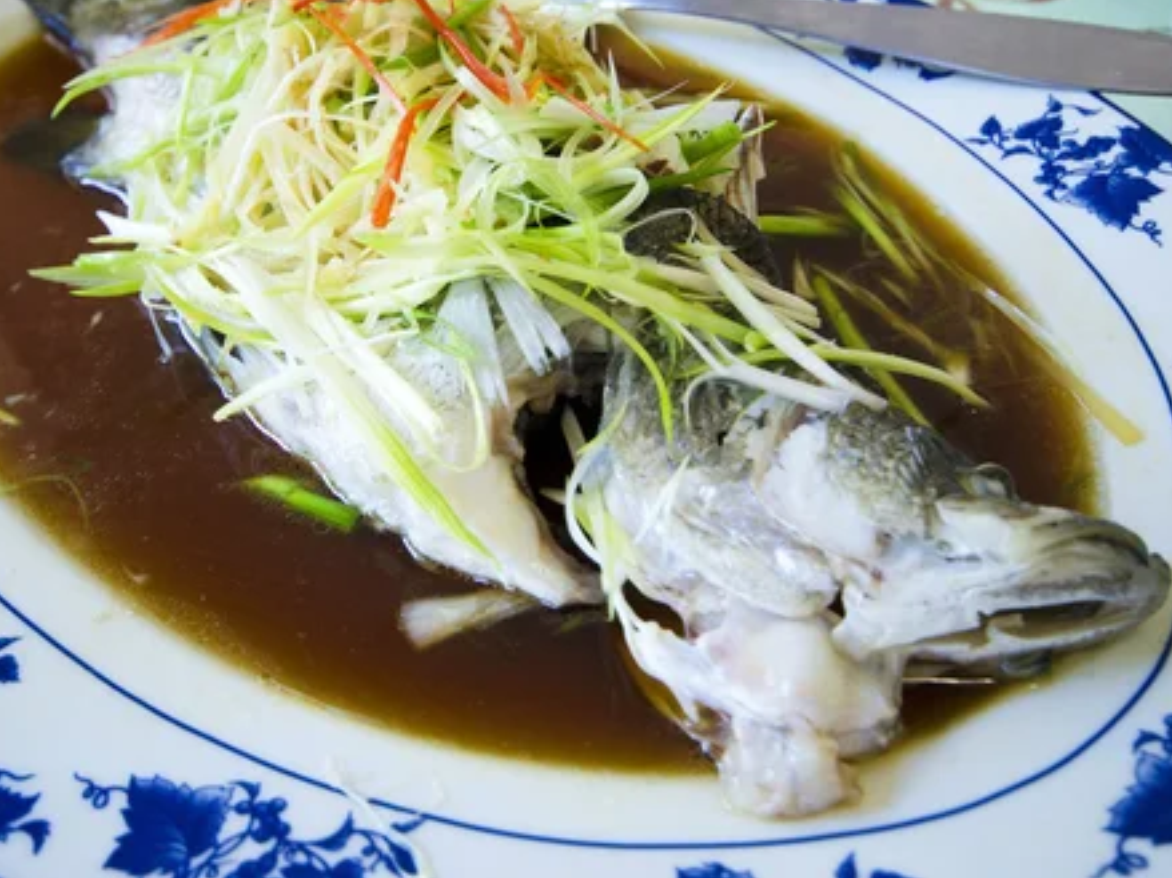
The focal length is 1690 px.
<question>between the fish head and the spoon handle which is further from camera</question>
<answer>The spoon handle</answer>
